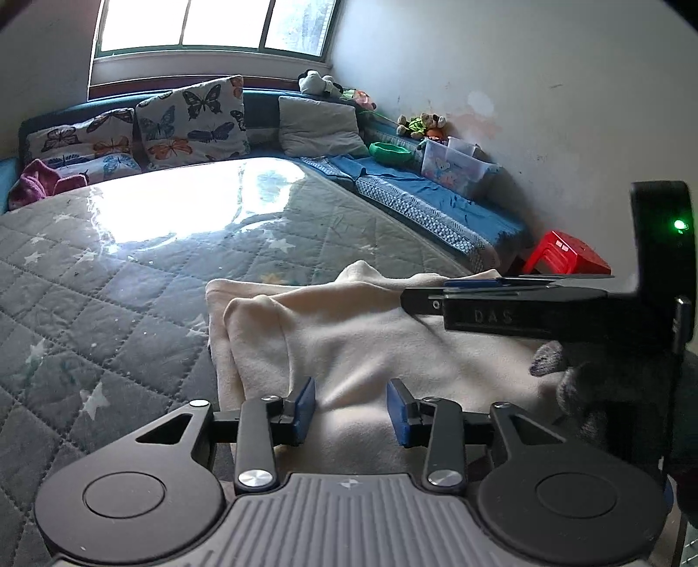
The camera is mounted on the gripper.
How much more distant from the viewpoint is the surface at (415,129) than the surface at (571,179) in meters?
=> 0.50 meters
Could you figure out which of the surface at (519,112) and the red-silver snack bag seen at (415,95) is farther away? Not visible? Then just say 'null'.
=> null
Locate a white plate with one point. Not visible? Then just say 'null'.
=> null
Which one is deeper in the image, the surface at (360,64) or the cream garment seen at (371,332)? Not visible? Then just say 'null'.
=> the surface at (360,64)
Let me know whether the surface at (423,128) is farther from the camera than 1 meter. True or false?
=> true
Is the grey quilted table cover seen at (109,305) nearer the camera than the surface at (280,123), or is it the reverse? Not visible? Then just say 'null'.
=> the grey quilted table cover seen at (109,305)
Find the green bowl and give the pixel. Not visible? Then just say 'null'.
=> (391,153)
How much distance separates the camera from the red stool in meters? Not visible? Then just say 'null'.
=> 1.05 meters
